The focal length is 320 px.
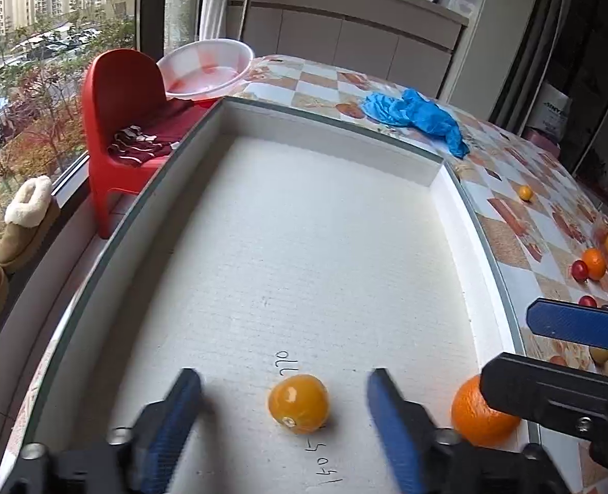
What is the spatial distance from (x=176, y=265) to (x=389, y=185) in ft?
0.62

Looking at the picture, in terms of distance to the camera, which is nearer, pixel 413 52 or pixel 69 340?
pixel 69 340

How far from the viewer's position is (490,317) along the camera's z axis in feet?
0.54

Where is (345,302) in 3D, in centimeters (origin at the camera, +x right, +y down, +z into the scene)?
(2.3, 2.9, 16.7)

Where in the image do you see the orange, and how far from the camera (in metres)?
(481, 415), 0.110 metres

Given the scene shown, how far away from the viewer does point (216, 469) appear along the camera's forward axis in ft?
0.31

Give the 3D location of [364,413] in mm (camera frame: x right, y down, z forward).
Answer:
(28, 73, 125)

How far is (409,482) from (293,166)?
0.754 ft

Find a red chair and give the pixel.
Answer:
[116, 110]

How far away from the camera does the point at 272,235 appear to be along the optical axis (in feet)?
0.62

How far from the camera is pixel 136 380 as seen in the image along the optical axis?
0.11 m

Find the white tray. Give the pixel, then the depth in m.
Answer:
[332, 145], 0.272 m

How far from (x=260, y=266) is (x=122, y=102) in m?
0.80

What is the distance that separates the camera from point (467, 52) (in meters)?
1.19

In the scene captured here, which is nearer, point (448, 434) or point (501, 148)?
point (448, 434)

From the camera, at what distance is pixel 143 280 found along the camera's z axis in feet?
0.48

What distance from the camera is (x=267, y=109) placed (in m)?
0.26

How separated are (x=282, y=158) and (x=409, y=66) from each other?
154.1 centimetres

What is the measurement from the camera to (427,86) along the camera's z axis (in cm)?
145.6

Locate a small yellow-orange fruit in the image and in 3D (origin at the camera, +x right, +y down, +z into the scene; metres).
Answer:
(299,403), at (-0.001, 0.055, 0.103)
